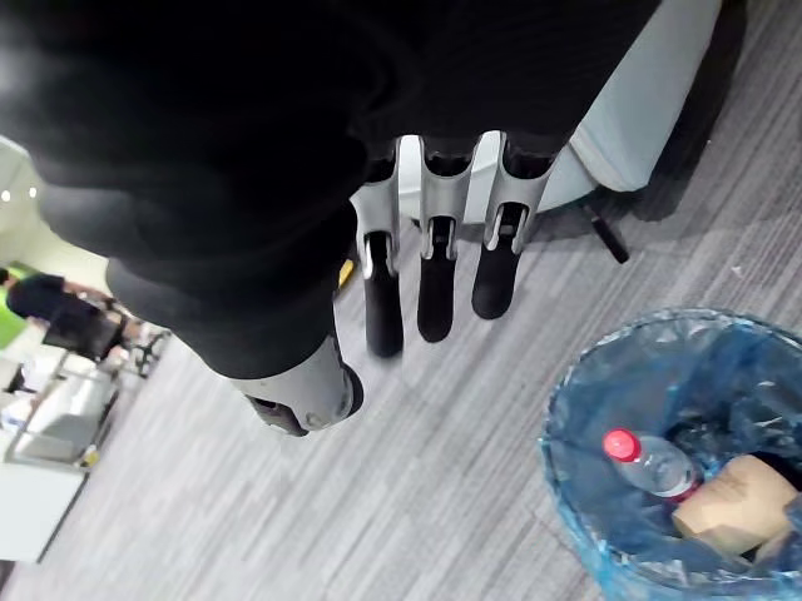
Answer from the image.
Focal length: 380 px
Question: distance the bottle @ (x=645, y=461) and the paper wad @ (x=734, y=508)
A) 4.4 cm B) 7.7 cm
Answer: B)

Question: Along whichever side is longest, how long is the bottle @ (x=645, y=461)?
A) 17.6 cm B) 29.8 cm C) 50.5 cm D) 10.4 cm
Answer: D)

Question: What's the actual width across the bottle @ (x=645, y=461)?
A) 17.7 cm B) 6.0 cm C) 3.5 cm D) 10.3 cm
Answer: B)

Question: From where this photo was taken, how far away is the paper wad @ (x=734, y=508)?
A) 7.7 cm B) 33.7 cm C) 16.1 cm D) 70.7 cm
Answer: B)

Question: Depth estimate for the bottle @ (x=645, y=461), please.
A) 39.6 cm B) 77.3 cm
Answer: A)

